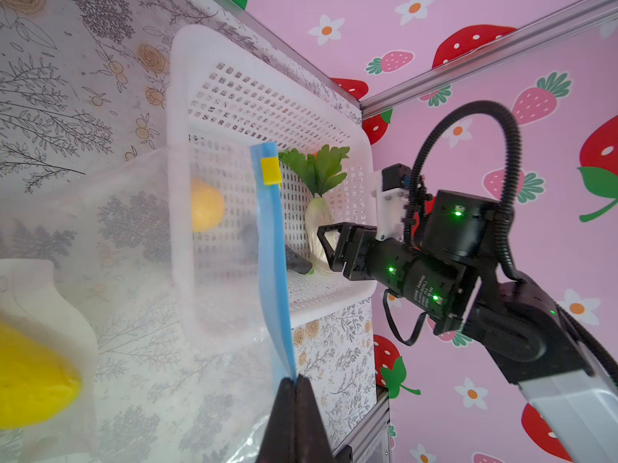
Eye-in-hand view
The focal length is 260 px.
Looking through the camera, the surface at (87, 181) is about 0.235 meters away.
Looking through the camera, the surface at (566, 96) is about 0.508 meters away.
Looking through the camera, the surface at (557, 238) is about 0.506 meters away.
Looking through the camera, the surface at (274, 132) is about 0.385 meters away.
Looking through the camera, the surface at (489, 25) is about 0.519 meters away.
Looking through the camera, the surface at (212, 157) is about 0.337 meters away.
